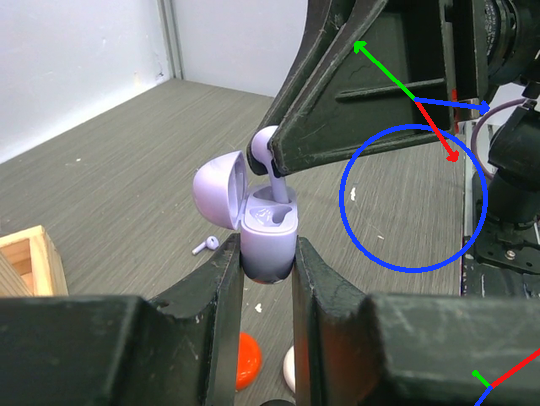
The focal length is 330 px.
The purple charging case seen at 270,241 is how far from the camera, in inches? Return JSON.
{"estimate_in": 4.3}
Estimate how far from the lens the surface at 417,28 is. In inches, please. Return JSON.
{"estimate_in": 5.3}
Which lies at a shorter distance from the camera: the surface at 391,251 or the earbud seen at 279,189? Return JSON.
{"estimate": "earbud seen at 279,189"}
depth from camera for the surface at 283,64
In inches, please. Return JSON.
{"estimate_in": 29.9}
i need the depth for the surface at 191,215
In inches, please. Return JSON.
{"estimate_in": 17.7}
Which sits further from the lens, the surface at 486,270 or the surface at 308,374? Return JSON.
{"estimate": "surface at 486,270"}
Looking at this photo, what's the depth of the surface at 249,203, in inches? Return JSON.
{"estimate_in": 4.9}
